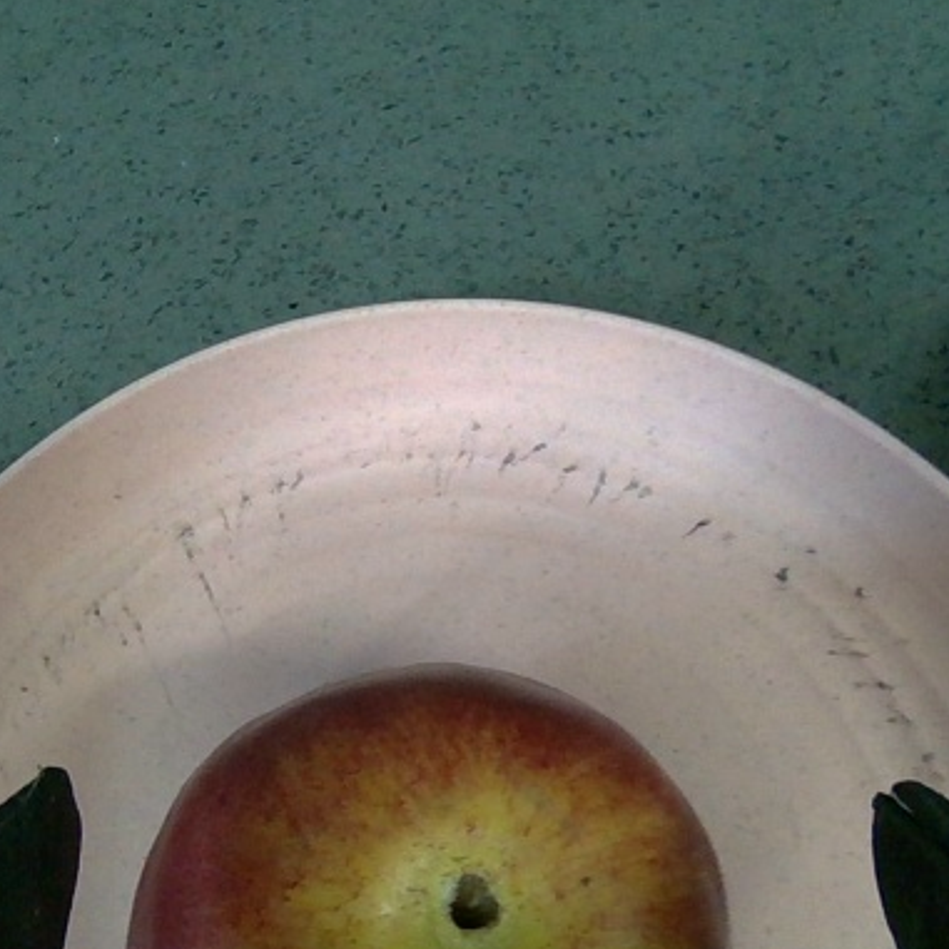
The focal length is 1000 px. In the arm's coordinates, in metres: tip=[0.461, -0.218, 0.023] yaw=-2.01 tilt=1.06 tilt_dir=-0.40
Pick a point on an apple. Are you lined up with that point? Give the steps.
Apple: pixel (427, 937)
Going straight down, the gripper lands at: (464, 826)
Offset right in the picture ≈ -0.004 m
Offset up in the picture ≈ -0.011 m
Picture right, in the arm's axes = (cos(yaw), sin(yaw)) = (cos(-2.01), sin(-2.01)) = (-0.425, -0.905)
Picture up, in the arm's axes = (-sin(yaw), cos(yaw)) = (0.905, -0.425)
Move = offset right × picture right + offset up × picture up = -0.004 × (-0.425, -0.905) + (-0.011) × (0.905, -0.425) = (-0.008, 0.008) m
Target = tip + move = (0.461, -0.218) + (-0.008, 0.008) = (0.453, -0.210) m
Distance to move = √((-0.008)² + 0.008²) = 0.011 m
Lined up (within 0.02 m)? 0.011 < 0.02, so yes
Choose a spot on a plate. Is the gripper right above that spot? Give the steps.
Plate: pixel (606, 506)
Going straight down, the gripper lands at: (464, 826)
Offset right in the picture ≈ 0.033 m
Offset up in the picture ≈ 0.086 m
Picture right, in the arm's axes = (cos(yaw), sin(yaw)) = (cos(-2.01), sin(-2.01)) = (-0.425, -0.905)
Picture up, in the arm's axes = (-sin(yaw), cos(yaw)) = (0.905, -0.425)
Move = offset right × picture right + offset up × picture up = 0.033 × (-0.425, -0.905) + 0.086 × (0.905, -0.425) = (0.064, -0.066) m
Target = tip + move = (0.461, -0.218) + (0.064, -0.066) = (0.525, -0.284) m
Distance to move = √(0.064² + (-0.066)²) = 0.092 m
Lined up (within 0.02 m)? 0.092 ≥ 0.02, so no
